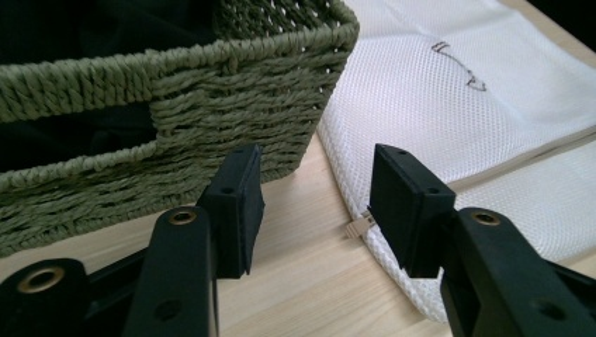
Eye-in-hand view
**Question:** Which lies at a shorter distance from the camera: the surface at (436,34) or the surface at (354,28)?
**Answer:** The surface at (354,28).

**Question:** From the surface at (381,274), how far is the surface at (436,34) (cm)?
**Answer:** Approx. 30.3 centimeters.

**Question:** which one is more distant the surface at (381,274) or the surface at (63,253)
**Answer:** The surface at (381,274).

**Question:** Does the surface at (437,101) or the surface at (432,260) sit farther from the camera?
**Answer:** The surface at (437,101).

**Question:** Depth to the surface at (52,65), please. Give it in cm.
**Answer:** Approx. 9.1 centimeters.

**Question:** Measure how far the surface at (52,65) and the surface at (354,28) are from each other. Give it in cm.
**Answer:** Approx. 11.0 centimeters.

